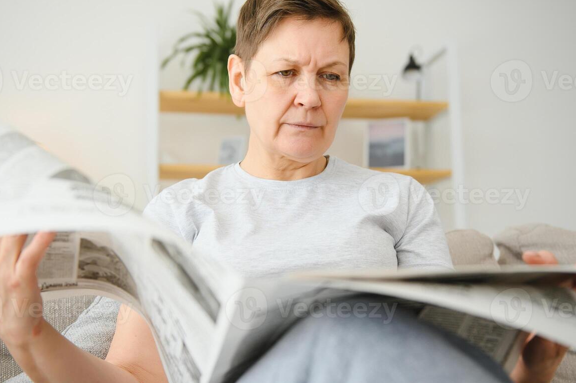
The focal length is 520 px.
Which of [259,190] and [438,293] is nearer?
[438,293]

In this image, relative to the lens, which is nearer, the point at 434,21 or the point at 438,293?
the point at 438,293

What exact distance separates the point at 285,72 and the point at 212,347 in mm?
627

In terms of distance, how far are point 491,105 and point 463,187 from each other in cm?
65

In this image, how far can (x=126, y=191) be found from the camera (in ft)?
8.28

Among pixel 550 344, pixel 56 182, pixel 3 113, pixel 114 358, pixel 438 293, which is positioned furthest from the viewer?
pixel 3 113

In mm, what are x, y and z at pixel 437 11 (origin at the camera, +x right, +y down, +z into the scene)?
(829, -995, 2942)

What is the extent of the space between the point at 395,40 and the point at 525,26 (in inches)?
31.2

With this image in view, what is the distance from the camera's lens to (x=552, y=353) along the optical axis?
2.01 feet

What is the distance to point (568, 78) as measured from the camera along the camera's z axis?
120 inches

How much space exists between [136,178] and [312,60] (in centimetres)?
179

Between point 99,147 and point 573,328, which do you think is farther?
point 99,147

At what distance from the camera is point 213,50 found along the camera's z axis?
2.38m

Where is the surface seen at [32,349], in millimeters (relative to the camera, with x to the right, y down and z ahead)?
(-292, 180, 585)

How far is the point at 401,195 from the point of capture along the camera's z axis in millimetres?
972

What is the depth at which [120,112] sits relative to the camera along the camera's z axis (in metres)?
2.57

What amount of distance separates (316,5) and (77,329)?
0.75 metres

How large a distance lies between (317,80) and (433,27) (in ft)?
7.25

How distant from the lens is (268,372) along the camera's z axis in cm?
49

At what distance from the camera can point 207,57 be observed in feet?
7.88

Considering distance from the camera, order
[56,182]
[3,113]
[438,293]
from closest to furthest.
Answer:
1. [438,293]
2. [56,182]
3. [3,113]

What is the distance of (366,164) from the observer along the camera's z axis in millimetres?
2645

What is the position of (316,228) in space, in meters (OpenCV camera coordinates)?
(0.05, 0.06, 0.89)
